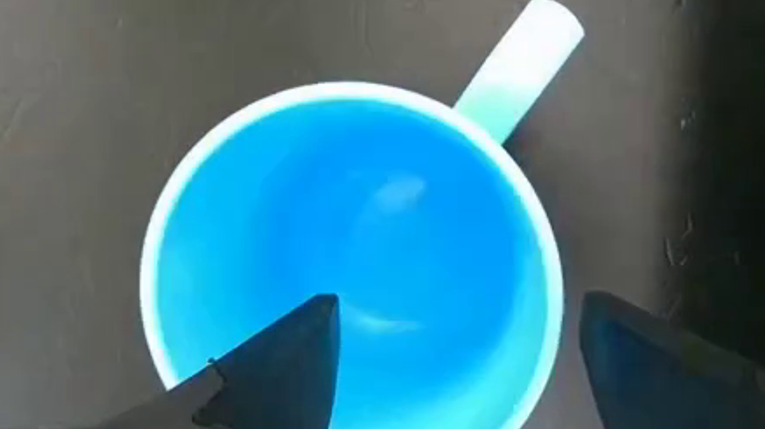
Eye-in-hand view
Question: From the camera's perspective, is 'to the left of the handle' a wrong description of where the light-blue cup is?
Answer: No

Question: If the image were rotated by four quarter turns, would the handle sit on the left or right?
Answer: Right

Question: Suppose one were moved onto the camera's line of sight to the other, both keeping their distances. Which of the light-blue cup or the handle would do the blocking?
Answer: The handle

